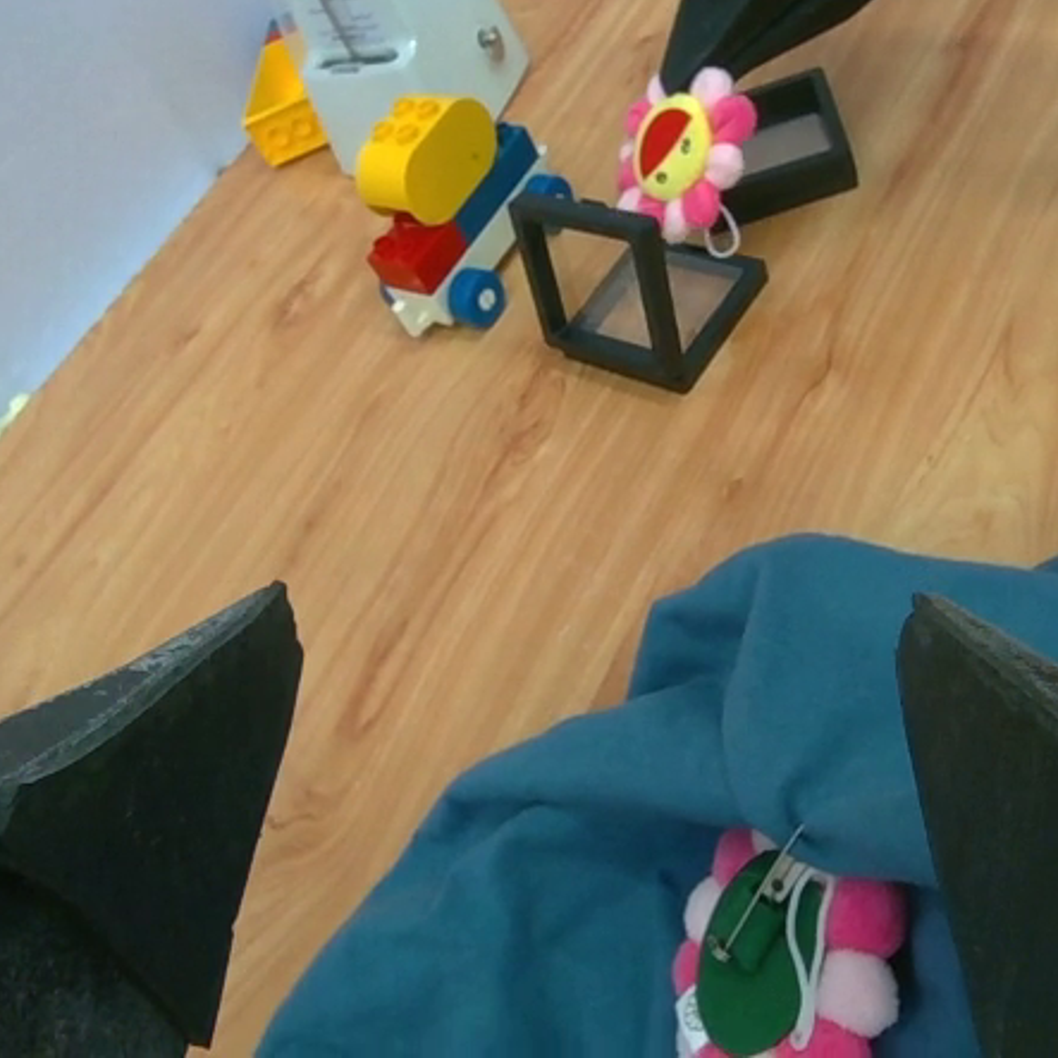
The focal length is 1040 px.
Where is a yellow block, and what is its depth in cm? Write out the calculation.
Position in the image: (423, 161)
Edges: (388, 214), (465, 98)
Apparent span = sqrt((465 - 388)^2 + (214 - 98)^2) = 139 px
Physical span ≈ 6.2 cm
Depth = focal length * physical span / apparent span = 1040 * 6.2 / 139 = 46.4 cm
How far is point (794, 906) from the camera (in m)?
0.20
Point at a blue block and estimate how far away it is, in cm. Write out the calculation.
Position in the image: (517, 144)
Edges: (471, 239), (523, 129)
Apparent span = sqrt((523 - 471)^2 + (239 - 129)^2) = 122 px
Physical span ≈ 6.0 cm
Depth = focal length * physical span / apparent span = 1040 * 6.0 / 122 = 51.1 cm
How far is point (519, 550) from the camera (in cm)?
40.6
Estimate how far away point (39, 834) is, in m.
0.08
